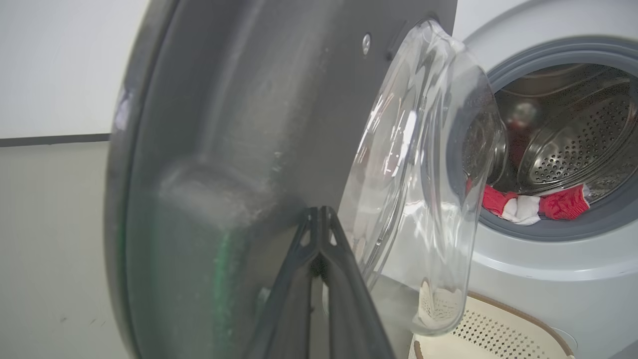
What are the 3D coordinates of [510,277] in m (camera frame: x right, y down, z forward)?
(0.387, 0.173, 0.485)

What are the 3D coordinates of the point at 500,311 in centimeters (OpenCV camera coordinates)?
(39.5, 26.1, 51.8)

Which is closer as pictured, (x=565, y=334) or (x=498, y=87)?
(x=498, y=87)

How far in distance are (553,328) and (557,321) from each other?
0.024 meters

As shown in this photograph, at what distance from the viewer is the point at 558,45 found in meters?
0.319

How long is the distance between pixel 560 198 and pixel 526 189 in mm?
58

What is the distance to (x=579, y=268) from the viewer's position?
419 mm

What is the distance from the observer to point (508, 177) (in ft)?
1.661

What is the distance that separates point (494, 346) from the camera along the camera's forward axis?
0.549m

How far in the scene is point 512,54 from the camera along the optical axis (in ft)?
1.154

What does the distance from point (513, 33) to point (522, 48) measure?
26 millimetres

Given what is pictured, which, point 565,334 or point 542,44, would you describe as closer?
point 542,44

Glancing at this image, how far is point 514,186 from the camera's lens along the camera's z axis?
0.504 meters

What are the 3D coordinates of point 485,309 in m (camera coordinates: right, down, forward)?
(0.370, 0.264, 0.534)

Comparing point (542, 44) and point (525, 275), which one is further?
point (525, 275)

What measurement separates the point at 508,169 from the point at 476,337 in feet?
1.323

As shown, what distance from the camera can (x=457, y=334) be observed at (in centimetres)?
58.5

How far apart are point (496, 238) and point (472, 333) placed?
260 mm

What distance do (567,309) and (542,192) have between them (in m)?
0.234

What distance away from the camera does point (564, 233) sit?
42.2cm

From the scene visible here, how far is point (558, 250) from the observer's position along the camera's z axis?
42.9cm
